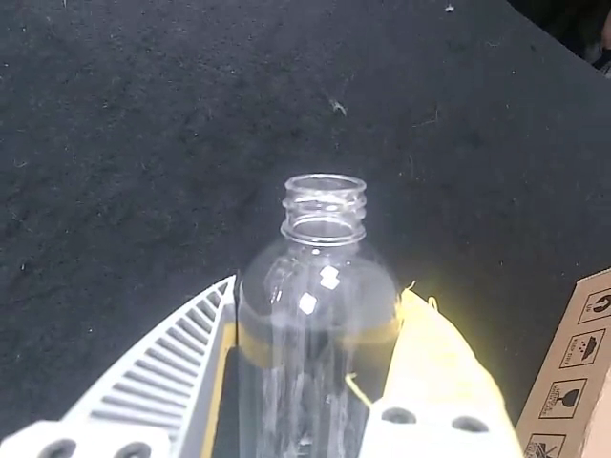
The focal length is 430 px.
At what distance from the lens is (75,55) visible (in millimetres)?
274

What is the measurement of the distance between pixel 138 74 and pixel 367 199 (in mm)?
165

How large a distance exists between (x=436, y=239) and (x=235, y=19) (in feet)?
0.682

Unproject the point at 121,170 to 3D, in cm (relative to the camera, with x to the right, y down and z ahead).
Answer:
(-9.9, -3.0, 24.9)

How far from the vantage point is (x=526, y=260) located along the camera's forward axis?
0.280 m

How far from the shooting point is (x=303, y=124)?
0.944ft

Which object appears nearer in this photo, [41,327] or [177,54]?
[41,327]

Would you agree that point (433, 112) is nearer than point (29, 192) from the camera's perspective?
No

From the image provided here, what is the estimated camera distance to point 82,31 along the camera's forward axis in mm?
283

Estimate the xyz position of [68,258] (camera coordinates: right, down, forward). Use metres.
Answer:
(-0.116, 0.018, 0.224)

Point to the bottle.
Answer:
[320,329]

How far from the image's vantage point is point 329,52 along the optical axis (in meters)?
0.319

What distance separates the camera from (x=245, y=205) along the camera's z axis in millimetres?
256

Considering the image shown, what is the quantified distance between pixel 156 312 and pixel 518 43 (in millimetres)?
354

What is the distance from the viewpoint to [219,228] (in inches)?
9.70

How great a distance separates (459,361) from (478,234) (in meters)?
0.202

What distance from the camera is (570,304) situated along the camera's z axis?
0.274m
